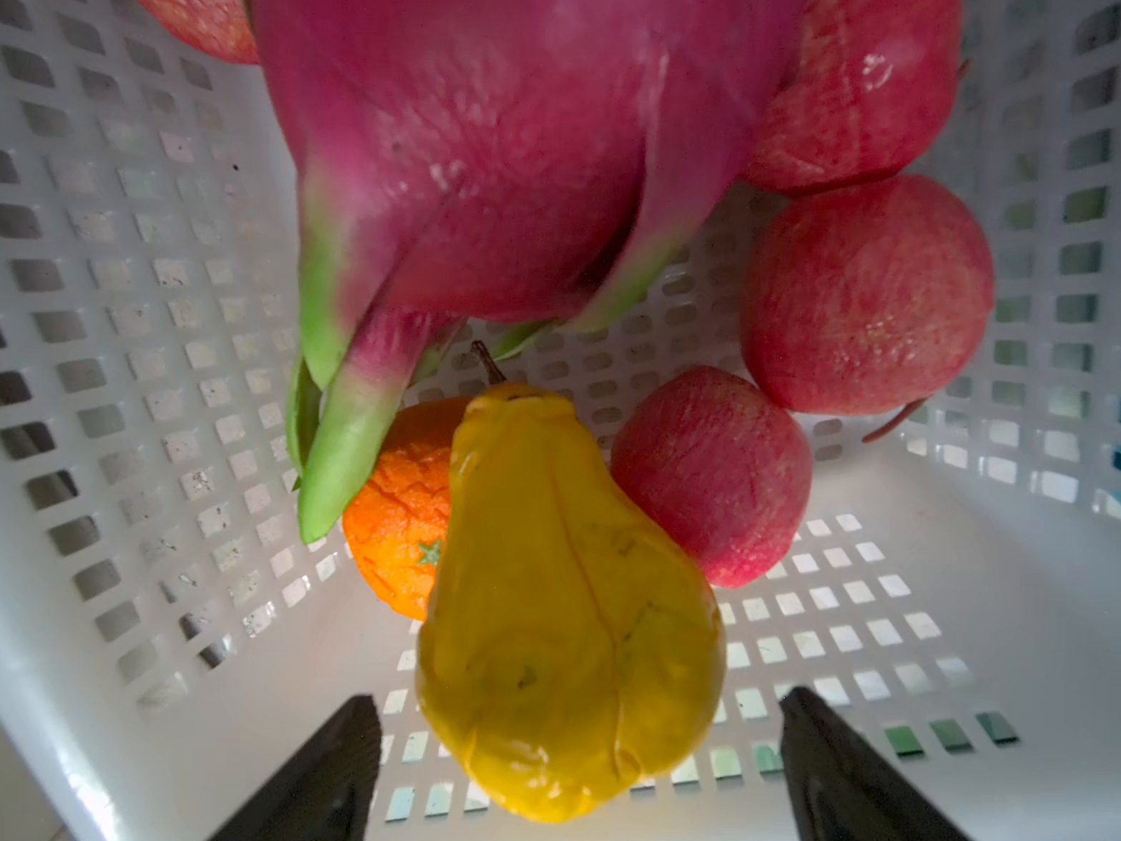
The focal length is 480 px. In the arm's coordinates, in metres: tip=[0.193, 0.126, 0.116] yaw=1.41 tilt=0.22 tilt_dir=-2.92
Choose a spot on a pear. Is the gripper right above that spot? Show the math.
Pear: pixel (566, 623)
Going straight down, the gripper lands at: (568, 716)
Error right in the picture: about 0.000 m
Error up in the picture: about 0.020 m
Picture right, in the arm's axes = (cos(yaw), sin(yaw)) = (cos(1.41), sin(1.41)) = (0.160, 0.987)
Picture up, in the arm's axes = (-sin(yaw), cos(yaw)) = (-0.987, 0.160)
Move = error right * picture right + error up * picture up = 0.000 * (0.160, 0.987) + 0.020 * (-0.987, 0.160) = (-0.020, 0.003) m
Target = tip + move = (0.193, 0.126) + (-0.020, 0.003) = (0.173, 0.129) m
Length of the move = sqrt((-0.020)^2 + 0.003^2) = 0.02022 m
Lined up (within 0.02 m)? 0.02022 >= 0.02, so no
